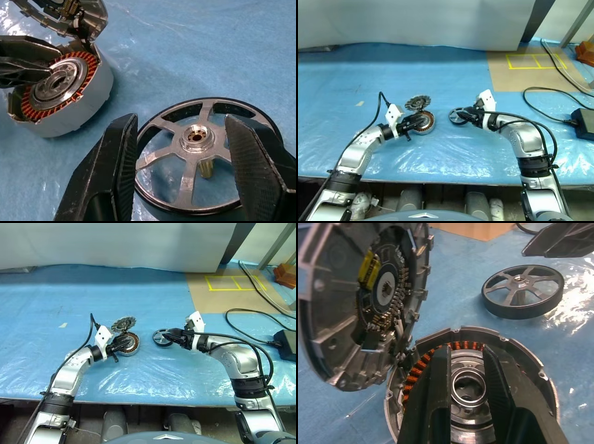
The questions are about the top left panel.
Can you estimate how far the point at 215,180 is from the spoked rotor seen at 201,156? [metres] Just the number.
0.023
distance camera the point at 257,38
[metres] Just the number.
0.197
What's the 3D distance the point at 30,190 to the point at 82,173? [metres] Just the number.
0.145
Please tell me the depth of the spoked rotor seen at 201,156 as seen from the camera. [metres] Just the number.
0.128
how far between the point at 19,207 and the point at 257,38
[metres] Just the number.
0.231
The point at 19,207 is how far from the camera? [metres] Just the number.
0.181
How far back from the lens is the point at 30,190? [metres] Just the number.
0.187
